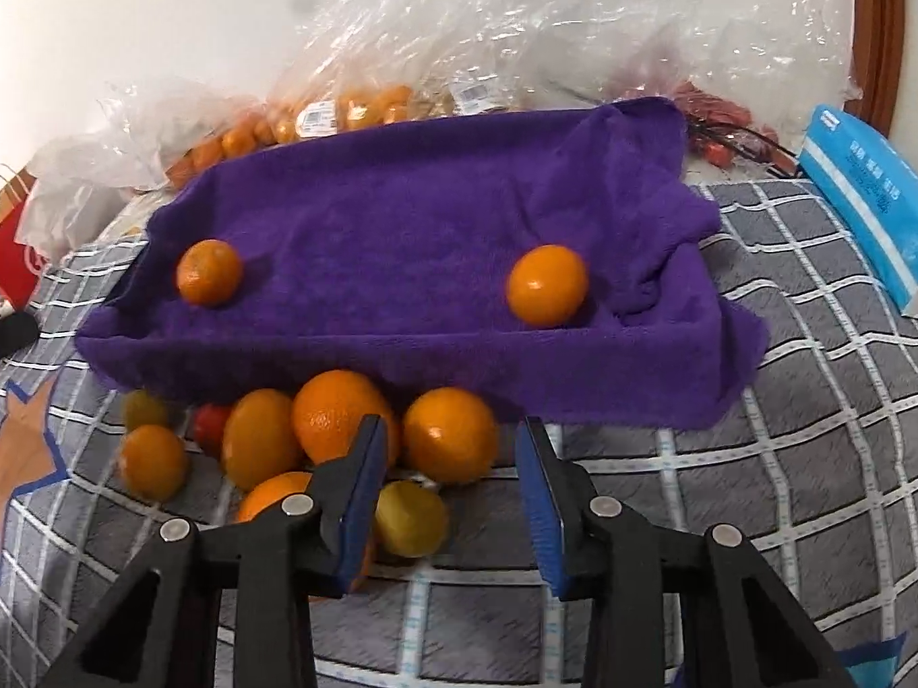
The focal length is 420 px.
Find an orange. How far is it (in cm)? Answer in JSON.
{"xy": [546, 282], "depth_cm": 15.8}
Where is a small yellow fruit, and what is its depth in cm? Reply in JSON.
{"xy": [411, 513], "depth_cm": 11.6}
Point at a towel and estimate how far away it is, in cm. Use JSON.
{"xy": [377, 245], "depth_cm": 23.2}
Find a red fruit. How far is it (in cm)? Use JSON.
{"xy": [209, 422], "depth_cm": 14.8}
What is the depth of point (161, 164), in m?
0.346
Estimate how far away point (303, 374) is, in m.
0.147
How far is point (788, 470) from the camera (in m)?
0.108
